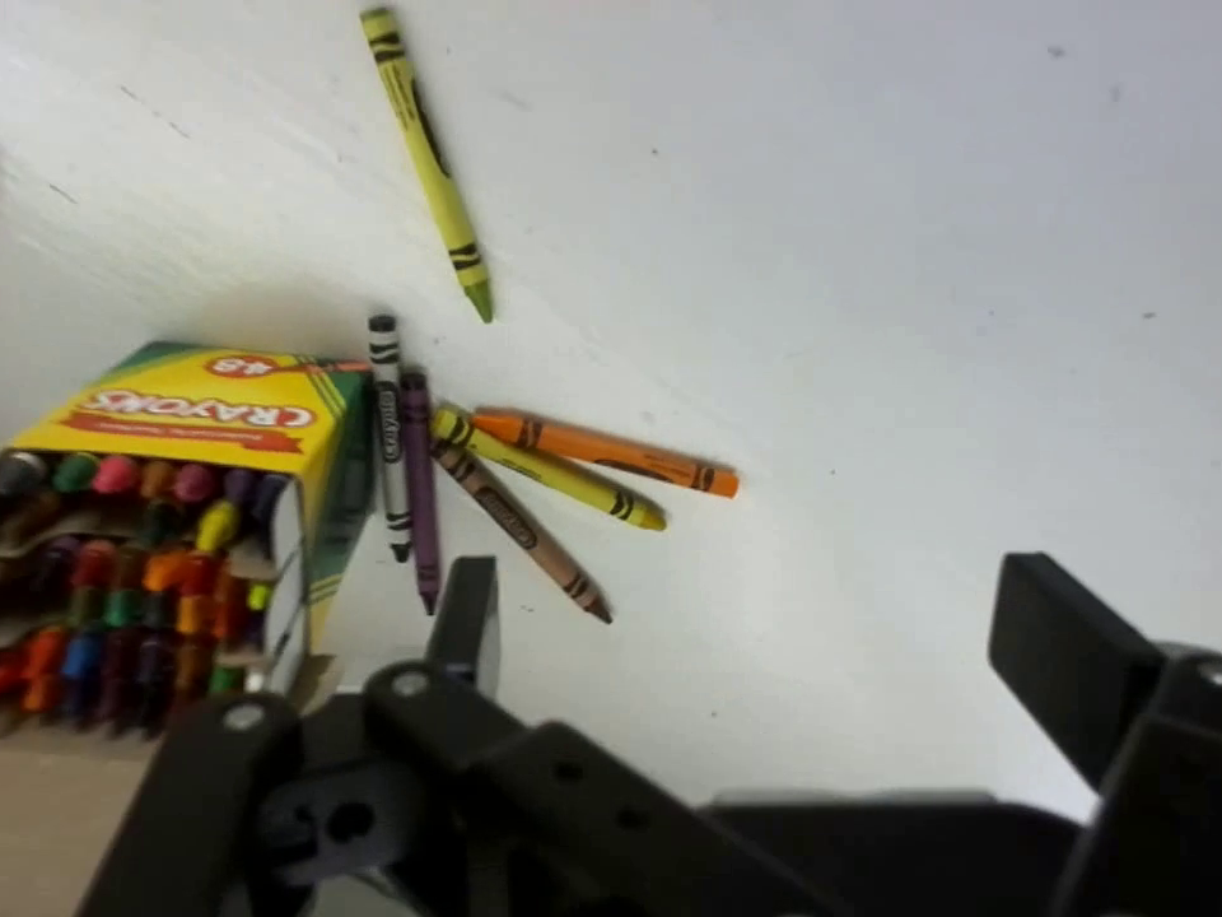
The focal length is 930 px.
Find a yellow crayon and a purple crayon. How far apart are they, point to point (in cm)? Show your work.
Yellow crayon: pixel (537, 466), depth: about 31.3 cm
Purple crayon: pixel (419, 462), depth: about 30.8 cm
Difference in the image plane: about 3.9 cm
Depth difference = 31.3 - 30.8 = 0.5 cm
Total distance = sqrt(difference in the image plane^2 + depth difference^2) = sqrt(3.9^2 + 0.5^2) = 3.9 cm
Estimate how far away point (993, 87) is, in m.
0.263
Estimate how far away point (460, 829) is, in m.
0.098
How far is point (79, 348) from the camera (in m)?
0.300
